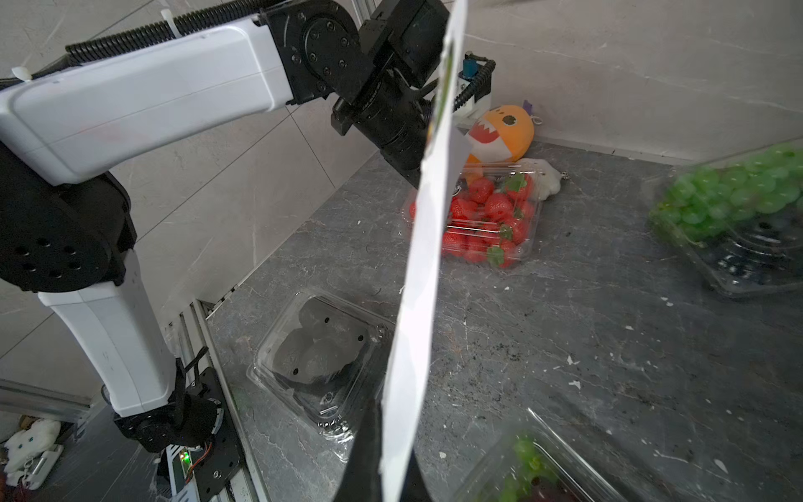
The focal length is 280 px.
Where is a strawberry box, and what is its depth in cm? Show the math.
Location: (494, 208)
Edges: (483, 263), (503, 163)
Size in pixels = √((503 - 483)² + (263 - 163)²) = 102 px
Physical size ≈ 16.0 cm
Depth = focal length × physical size / size in pixels = 280 × 16.0 / 102 = 43.9 cm
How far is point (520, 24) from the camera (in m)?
0.474
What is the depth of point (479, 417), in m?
0.331
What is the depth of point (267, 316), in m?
0.556
